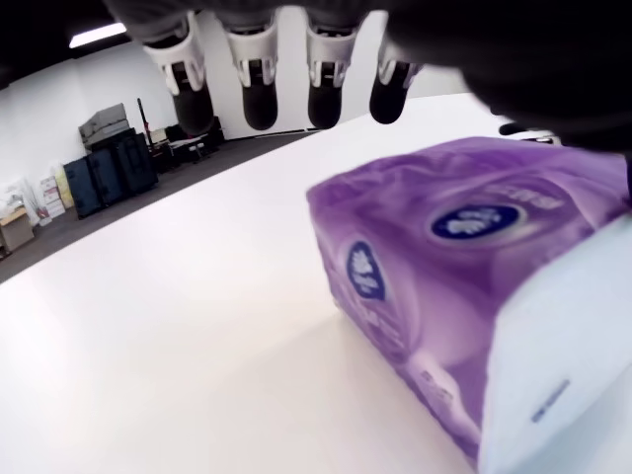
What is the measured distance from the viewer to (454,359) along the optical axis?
0.286ft

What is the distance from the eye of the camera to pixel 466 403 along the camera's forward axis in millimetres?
88

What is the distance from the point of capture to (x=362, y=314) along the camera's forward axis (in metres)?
0.149

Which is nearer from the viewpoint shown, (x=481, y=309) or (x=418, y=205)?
(x=481, y=309)

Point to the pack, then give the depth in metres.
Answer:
(443,296), 0.083 metres

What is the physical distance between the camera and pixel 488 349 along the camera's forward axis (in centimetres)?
7.1

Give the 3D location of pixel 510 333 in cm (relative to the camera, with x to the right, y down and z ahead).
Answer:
(3.5, 1.7, 6.7)

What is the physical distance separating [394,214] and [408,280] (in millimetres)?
23

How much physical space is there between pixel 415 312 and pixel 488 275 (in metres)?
0.031

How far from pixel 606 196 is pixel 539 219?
2.4cm

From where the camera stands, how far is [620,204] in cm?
7.6

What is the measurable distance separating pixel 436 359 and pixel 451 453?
0.134ft

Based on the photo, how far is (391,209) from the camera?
0.117 m

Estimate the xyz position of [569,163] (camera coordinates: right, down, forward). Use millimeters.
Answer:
(78, -23, 105)

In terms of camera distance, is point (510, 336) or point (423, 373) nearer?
point (510, 336)

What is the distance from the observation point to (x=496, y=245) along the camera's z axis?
7.9 centimetres

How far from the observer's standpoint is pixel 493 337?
6.9 cm

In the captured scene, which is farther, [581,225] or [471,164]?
[471,164]
